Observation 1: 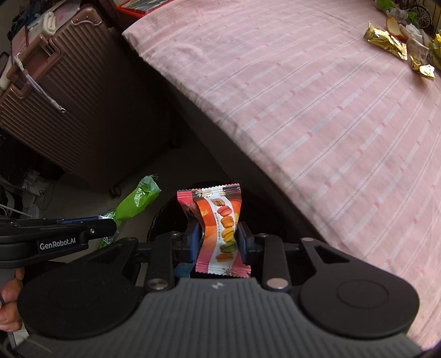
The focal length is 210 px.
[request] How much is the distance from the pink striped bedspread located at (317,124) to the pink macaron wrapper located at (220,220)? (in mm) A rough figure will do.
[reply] 123 mm
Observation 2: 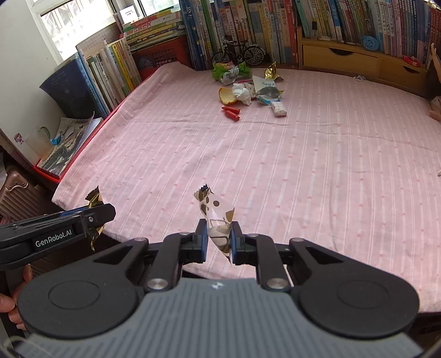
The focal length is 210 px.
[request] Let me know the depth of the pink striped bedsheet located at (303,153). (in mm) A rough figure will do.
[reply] 332 mm
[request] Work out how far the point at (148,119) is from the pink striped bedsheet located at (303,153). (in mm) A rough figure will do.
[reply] 393 mm
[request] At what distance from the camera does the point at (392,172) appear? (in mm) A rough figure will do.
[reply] 262 mm
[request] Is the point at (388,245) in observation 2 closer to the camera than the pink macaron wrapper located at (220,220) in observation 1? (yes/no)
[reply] no
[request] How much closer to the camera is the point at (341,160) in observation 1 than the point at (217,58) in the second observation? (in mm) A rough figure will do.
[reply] 422 mm
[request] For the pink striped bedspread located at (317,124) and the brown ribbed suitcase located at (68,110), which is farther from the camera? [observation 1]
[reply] the brown ribbed suitcase
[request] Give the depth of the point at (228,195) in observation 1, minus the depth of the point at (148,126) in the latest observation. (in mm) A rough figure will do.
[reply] -335 mm
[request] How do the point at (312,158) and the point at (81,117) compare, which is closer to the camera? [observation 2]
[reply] the point at (312,158)
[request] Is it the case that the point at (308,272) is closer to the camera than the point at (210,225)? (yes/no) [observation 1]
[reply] yes
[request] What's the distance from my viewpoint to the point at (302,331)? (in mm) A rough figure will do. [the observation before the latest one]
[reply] 36 mm
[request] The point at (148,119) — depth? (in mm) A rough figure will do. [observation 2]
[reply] 510 mm
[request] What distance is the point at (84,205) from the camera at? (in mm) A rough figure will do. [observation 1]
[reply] 1023 mm
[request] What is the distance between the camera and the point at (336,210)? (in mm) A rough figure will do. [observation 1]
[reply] 141 mm
